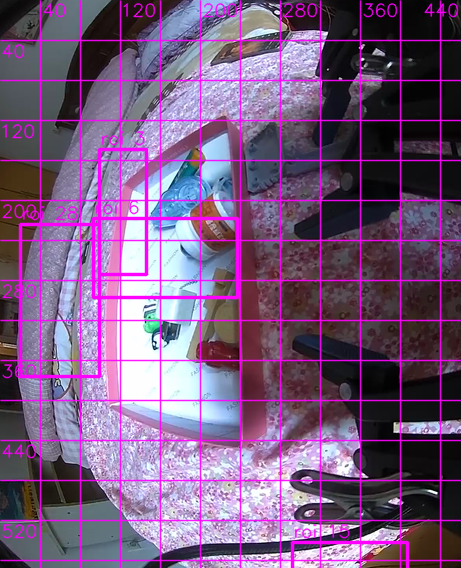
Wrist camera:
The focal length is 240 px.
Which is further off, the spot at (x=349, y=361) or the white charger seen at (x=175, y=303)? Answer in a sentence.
That would be the white charger seen at (x=175, y=303).
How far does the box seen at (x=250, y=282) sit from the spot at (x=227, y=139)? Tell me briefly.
Straight line: 5.8 inches.
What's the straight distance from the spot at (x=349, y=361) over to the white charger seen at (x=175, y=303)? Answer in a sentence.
It's about 5.7 inches.
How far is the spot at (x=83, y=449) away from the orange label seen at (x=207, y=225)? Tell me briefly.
Roughly 33.0 inches.
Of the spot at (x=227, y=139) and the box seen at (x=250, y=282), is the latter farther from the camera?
No.
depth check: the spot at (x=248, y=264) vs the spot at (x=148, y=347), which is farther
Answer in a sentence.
The spot at (x=148, y=347) sits farther back.
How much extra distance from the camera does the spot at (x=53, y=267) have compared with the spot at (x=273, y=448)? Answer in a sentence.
My estimate is 19.1 inches.
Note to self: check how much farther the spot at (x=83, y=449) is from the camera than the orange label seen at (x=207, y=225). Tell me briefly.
Close to 14.8 inches.
